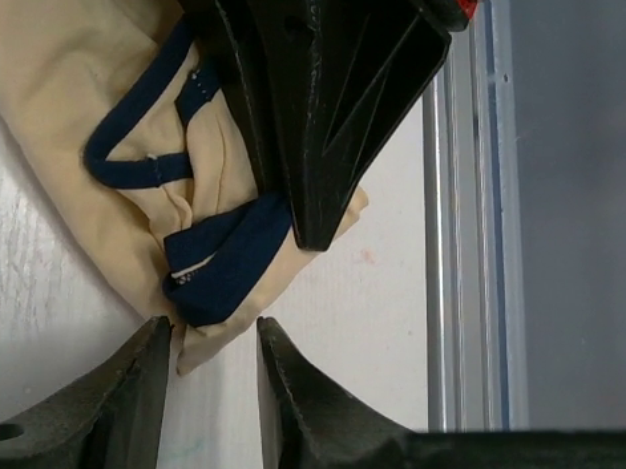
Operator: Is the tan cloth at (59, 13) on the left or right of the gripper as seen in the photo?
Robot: left
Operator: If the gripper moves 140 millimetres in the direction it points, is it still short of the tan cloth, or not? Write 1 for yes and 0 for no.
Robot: 0
